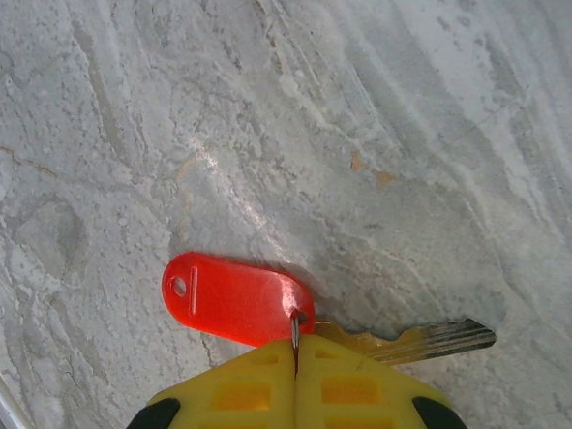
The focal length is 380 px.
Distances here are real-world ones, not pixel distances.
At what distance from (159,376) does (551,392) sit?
11.0 centimetres

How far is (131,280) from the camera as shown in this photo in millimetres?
122

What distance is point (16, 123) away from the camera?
131 mm

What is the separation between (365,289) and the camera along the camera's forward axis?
0.309ft

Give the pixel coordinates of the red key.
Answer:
(234, 298)

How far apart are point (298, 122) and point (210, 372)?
6.0 cm

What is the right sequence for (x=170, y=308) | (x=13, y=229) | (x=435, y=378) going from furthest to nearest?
(x=13, y=229) > (x=170, y=308) > (x=435, y=378)

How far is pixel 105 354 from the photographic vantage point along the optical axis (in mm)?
132

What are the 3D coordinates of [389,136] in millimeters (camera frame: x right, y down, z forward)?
(24, -18, 86)

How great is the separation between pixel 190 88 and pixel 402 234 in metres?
0.068

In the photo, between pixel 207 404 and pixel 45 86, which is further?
pixel 45 86

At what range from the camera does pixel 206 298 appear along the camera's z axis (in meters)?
0.108

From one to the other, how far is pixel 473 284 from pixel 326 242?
3.5 cm

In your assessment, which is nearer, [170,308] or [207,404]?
[207,404]

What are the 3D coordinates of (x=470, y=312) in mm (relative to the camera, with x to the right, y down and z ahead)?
(42, 22, 86)

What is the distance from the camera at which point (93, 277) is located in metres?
0.129

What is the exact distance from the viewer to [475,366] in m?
0.087

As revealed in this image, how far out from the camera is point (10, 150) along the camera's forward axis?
0.134 meters
